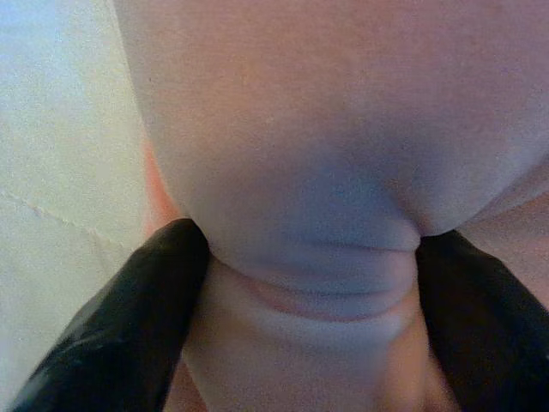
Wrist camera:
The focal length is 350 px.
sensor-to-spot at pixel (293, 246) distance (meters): 0.07
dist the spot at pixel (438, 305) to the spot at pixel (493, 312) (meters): 0.01
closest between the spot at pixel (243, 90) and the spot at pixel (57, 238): spot at pixel (243, 90)
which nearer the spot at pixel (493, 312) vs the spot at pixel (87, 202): spot at pixel (493, 312)
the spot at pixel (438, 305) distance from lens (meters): 0.07
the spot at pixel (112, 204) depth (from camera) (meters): 0.11
